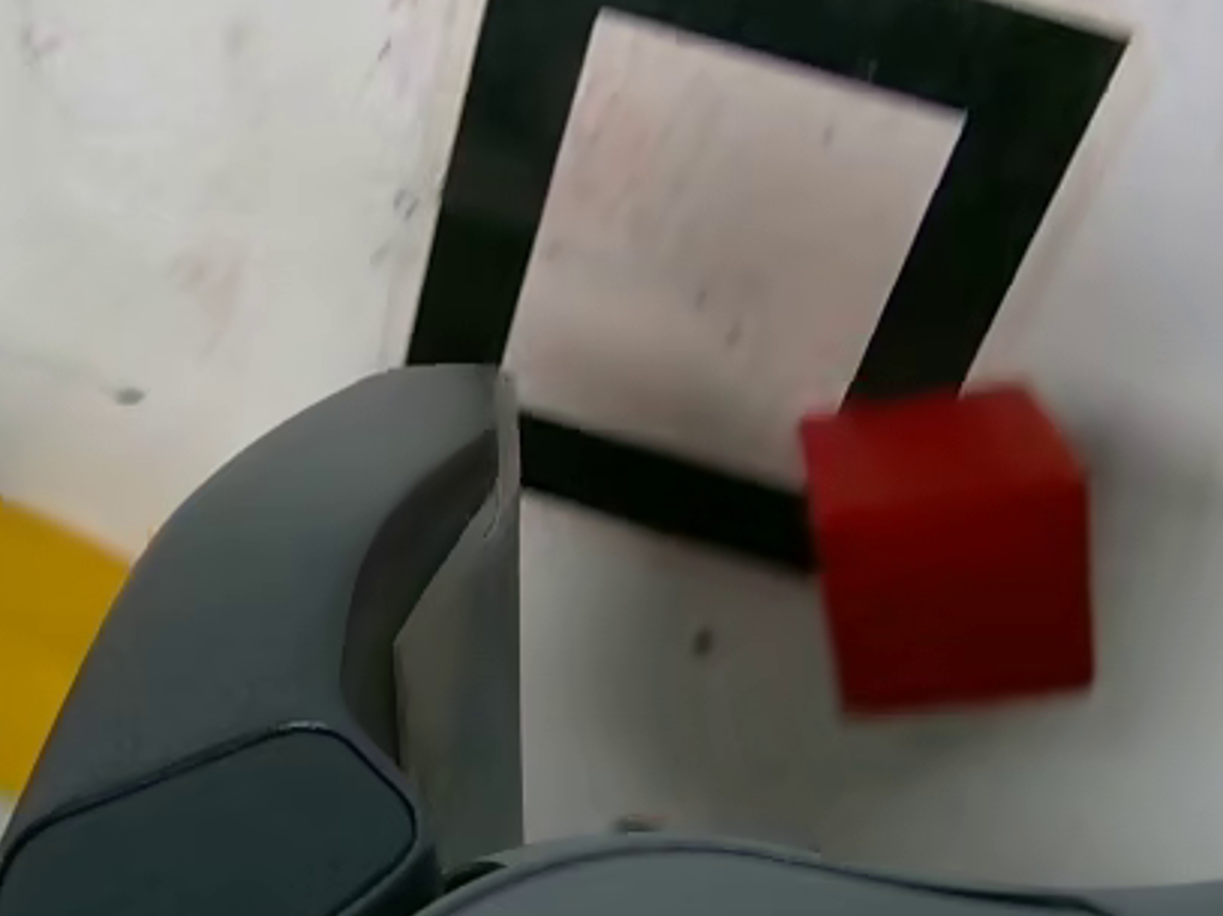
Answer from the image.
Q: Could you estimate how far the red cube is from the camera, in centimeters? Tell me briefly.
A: The depth is 17.2 centimeters.
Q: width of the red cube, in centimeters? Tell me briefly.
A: About 3.8 centimeters.
